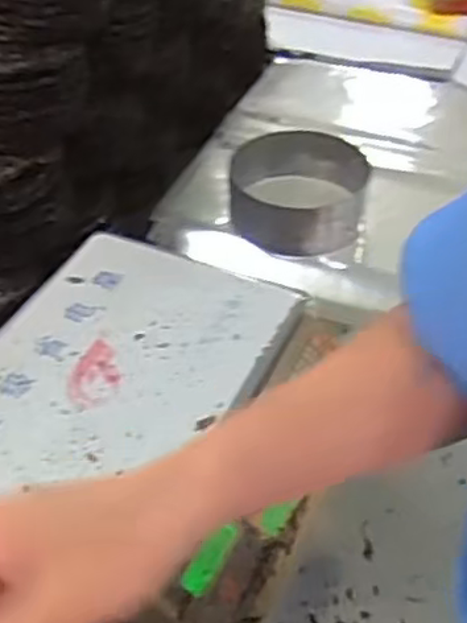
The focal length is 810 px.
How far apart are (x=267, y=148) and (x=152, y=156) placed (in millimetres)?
156

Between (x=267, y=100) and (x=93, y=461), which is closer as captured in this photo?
(x=93, y=461)

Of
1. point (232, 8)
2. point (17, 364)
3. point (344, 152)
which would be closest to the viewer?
point (17, 364)

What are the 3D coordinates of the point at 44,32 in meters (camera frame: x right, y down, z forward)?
(-0.206, -0.302, 0.903)

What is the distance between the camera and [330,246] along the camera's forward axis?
1.047m

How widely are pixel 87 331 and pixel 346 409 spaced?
0.350 meters

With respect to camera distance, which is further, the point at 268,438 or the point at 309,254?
the point at 309,254

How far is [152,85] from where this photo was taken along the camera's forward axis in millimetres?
1067

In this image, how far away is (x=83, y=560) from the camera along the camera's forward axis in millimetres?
277

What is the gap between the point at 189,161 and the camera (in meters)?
1.193

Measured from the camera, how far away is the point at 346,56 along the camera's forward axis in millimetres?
1414

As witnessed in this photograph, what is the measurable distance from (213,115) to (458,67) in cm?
45.7

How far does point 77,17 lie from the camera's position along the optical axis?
0.917 m

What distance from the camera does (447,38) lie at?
149.9 cm

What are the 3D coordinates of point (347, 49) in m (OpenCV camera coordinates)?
(0.196, -0.446, 1.427)

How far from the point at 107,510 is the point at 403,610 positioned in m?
0.541

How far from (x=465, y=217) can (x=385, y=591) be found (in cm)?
49.8

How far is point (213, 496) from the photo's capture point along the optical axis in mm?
306

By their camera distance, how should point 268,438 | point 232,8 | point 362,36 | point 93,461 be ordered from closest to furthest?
point 268,438
point 93,461
point 232,8
point 362,36

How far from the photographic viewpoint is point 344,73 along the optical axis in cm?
136.1

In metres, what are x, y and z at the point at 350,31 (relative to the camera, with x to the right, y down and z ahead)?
(0.207, -0.495, 1.480)

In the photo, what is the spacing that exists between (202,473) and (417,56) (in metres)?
1.258

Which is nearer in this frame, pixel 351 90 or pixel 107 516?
pixel 107 516
